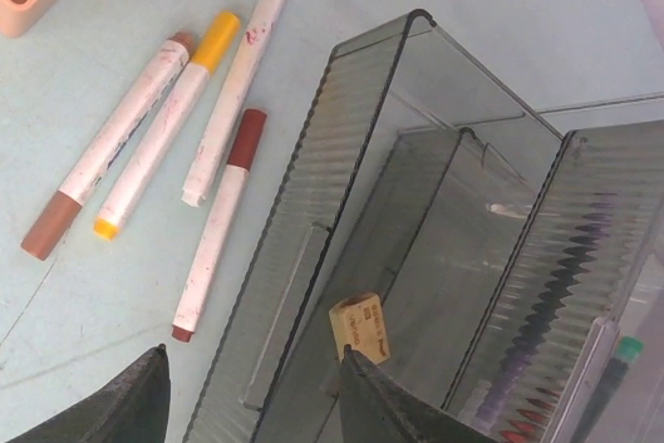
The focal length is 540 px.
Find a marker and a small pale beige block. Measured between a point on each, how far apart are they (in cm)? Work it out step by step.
Marker: pixel (167, 63), depth ~ 24.5 cm
Small pale beige block: pixel (355, 315), depth ~ 24.6 cm
Offset across the image ~ 14.3 cm
Depth offset = 24.6 - 24.5 = 0.1 cm
Straight-line distance = sqrt(offset across the image**2 + depth offset**2) = sqrt(14.3**2 + 0.1**2) = 14.3 cm
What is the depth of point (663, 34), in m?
0.420
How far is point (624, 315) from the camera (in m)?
0.185
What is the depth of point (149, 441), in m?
0.119
